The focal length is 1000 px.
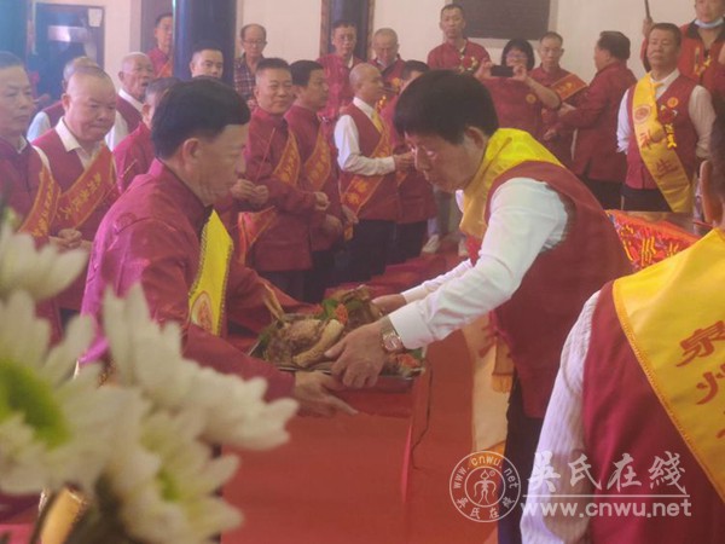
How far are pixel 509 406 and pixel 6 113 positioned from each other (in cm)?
167

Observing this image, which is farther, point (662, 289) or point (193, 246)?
point (193, 246)

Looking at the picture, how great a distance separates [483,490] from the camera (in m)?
2.09

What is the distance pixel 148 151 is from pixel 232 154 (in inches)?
65.1

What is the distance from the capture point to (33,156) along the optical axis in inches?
114

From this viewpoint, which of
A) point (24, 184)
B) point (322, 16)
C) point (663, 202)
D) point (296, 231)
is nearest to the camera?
point (24, 184)

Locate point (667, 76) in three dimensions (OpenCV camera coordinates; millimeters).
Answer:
(1563, -1000, 5105)

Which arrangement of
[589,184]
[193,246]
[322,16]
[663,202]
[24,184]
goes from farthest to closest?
[322,16], [589,184], [663,202], [24,184], [193,246]

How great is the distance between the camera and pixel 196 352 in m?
1.63

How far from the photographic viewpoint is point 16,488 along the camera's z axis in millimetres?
414

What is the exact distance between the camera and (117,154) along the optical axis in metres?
3.34

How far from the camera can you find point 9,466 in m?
0.42

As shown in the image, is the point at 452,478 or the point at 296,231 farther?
the point at 296,231

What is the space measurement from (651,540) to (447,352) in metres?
2.24

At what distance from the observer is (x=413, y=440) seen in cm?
224

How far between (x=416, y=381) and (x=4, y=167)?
144 cm

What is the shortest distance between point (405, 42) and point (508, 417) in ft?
21.4

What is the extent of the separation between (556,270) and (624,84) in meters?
5.06

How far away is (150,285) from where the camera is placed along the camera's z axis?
5.04 ft

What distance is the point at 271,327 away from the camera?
77.8 inches

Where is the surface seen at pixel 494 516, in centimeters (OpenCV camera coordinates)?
(28, 52, 211)

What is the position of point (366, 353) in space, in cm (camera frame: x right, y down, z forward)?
(1, 14, 177)
